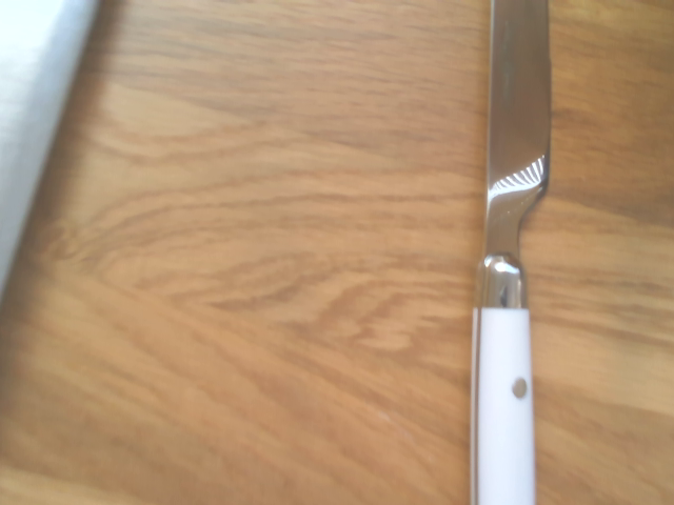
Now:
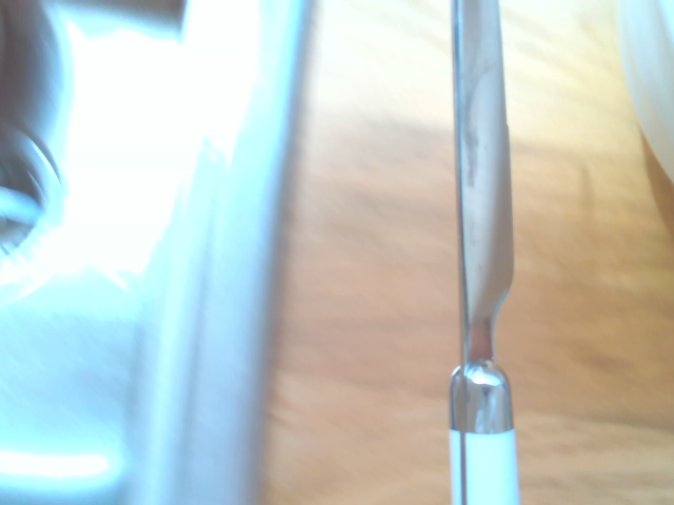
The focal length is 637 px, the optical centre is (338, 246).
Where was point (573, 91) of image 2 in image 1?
out of view
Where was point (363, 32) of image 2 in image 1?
out of view
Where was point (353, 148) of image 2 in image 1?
out of view
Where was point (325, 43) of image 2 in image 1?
out of view
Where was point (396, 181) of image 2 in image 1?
out of view
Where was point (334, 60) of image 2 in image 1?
out of view
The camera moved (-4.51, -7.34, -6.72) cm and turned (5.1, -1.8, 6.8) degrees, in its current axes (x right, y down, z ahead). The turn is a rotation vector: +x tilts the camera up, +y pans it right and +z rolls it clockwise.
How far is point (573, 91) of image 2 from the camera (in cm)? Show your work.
Match in image 1: out of view, so can't triangulate
Estimated depth ≈ 25.5 cm
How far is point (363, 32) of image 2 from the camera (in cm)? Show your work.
Match in image 1: out of view, so can't triangulate
Estimated depth ≈ 25.6 cm
